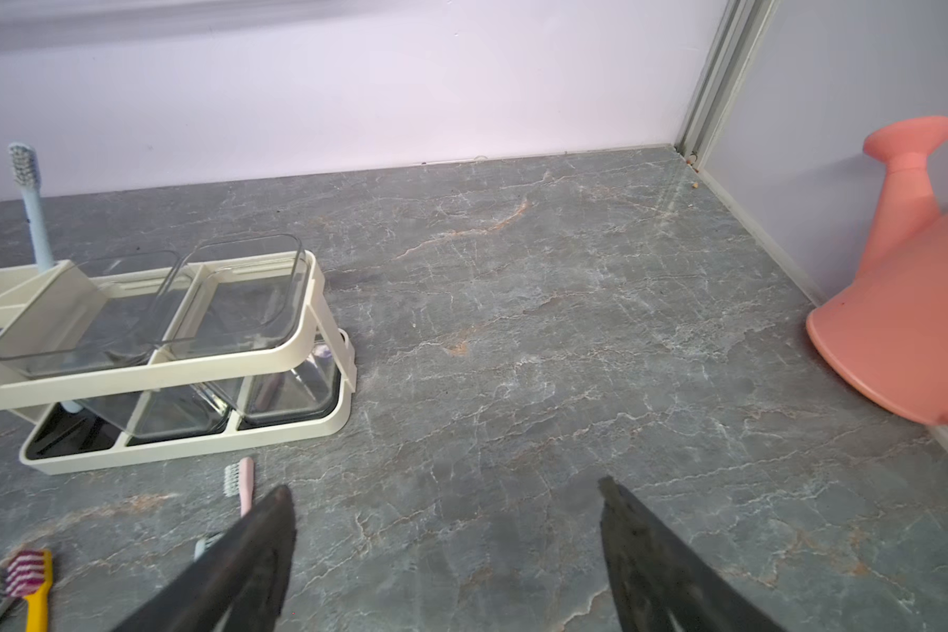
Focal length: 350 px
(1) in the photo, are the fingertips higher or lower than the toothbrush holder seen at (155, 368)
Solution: Lower.
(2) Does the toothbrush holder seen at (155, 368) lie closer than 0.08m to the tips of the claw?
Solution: No.
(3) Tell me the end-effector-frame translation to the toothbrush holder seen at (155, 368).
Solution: 0.157m left / 0.025m down / 0.092m forward.
